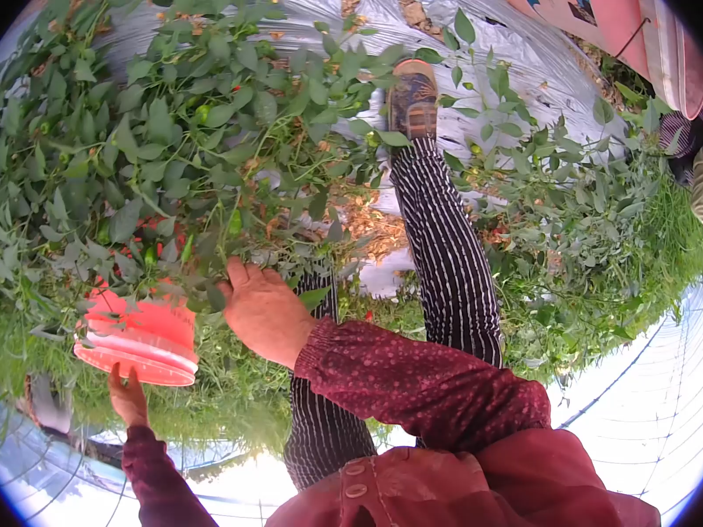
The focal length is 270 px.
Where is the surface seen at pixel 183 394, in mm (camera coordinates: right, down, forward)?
(-923, 720, 1157)

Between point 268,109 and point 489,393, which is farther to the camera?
point 268,109

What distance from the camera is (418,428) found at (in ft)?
0.66

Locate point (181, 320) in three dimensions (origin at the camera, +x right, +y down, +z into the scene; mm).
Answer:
(-352, 118, 473)

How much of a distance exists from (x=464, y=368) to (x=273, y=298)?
19.7 centimetres

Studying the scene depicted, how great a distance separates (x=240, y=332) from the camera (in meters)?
0.26

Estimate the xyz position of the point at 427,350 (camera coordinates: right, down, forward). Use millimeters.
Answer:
(69, 80, 233)

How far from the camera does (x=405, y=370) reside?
0.689 feet

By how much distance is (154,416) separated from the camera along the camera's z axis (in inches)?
57.50

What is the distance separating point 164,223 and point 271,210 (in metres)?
0.18

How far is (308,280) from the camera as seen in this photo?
60.0 cm

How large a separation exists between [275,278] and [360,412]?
0.557 ft

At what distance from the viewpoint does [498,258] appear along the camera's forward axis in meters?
0.62

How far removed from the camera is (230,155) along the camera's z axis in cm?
22.7

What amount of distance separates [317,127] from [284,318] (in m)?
0.21

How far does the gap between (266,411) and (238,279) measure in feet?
5.17

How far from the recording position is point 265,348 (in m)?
0.25

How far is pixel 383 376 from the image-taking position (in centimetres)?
20.6

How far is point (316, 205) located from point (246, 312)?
0.954 feet
